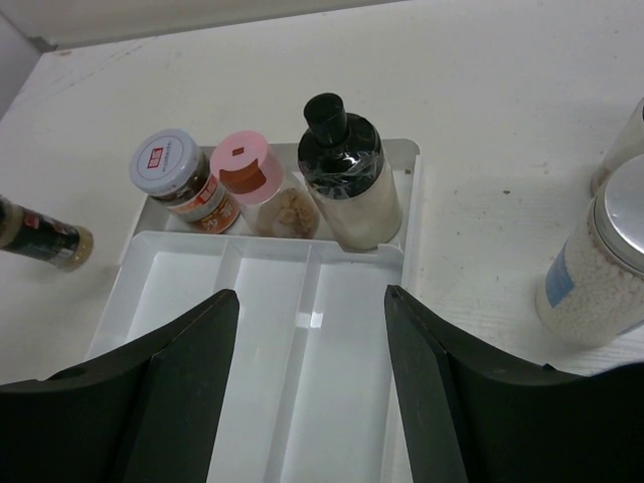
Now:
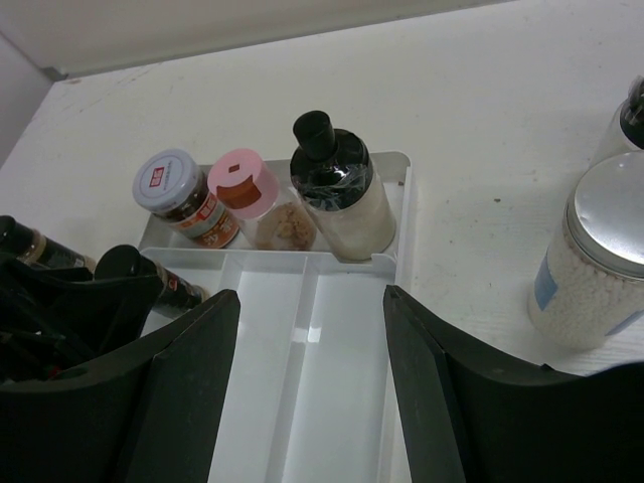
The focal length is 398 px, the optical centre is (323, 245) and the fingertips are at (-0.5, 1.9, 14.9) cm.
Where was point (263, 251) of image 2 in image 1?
[265, 237]
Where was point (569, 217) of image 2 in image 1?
[596, 215]
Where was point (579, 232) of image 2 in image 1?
[607, 232]
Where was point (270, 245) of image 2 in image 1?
[271, 231]
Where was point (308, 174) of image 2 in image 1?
[317, 160]
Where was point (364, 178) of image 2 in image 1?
[375, 166]
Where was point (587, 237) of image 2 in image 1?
[617, 237]
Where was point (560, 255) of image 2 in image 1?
[582, 253]
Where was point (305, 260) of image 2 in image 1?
[309, 248]
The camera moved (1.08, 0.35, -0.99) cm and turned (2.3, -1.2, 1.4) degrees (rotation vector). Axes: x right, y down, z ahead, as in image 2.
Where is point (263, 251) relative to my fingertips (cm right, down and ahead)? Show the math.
In image 1: (265, 237)
Lens distortion: small
Without the rotation = (265, 237) rotated by (-2.3, 1.2, -1.4) degrees = (274, 254)
Parallax in x = 274 - 263 = 11 px
Pixels from centre = 274 - 323 = -49 px
Depth = (focal length * move right - pixels from centre * move ahead) / parallax = (398 * 1.08 - (-49) * (-0.99)) / 11 = (429.84 - 48.51) / 11 = 381.33 / 11 = 34.7 cm
Right of the camera = (x - centre x) * depth / focal length = (263 - 323) * 34.7 / 398 = -5.2 cm
Down from the camera = (y - centre y) * depth / focal length = (251 - 245) * 34.7 / 398 = 0.5 cm
From the fingertips = (right, down, depth) - fingertips = (-5.2, 0.5, 34.7) - (-0.5, 1.9, 14.9) = (-4.7, -1.4, 19.8) cm
Would the fingertips close on that exact spot? no
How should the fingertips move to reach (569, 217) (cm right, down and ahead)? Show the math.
In image 1: (596, 215)
Lens distortion: small
Without the rotation = (596, 215) rotated by (-2.3, 1.2, -1.4) degrees = (607, 224)
Parallax in x = 607 - 569 = 38 px
Pixels from centre = 607 - 323 = 284 px
Depth = (focal length * move right - pixels from centre * move ahead) / parallax = (398 * 1.08 - 284 * (-0.99)) / 38 = (429.84 - (-281.16)) / 38 = 711 / 38 = 18.7 cm
Right of the camera = (x - centre x) * depth / focal length = (569 - 323) * 18.7 / 398 = 11.6 cm
Down from the camera = (y - centre y) * depth / focal length = (217 - 245) * 18.7 / 398 = -1.3 cm
From the fingertips = (right, down, depth) - fingertips = (11.6, -1.3, 18.7) - (-0.5, 1.9, 14.9) = (12.1, -3.2, 3.8) cm
Would the fingertips close on that exact spot? no
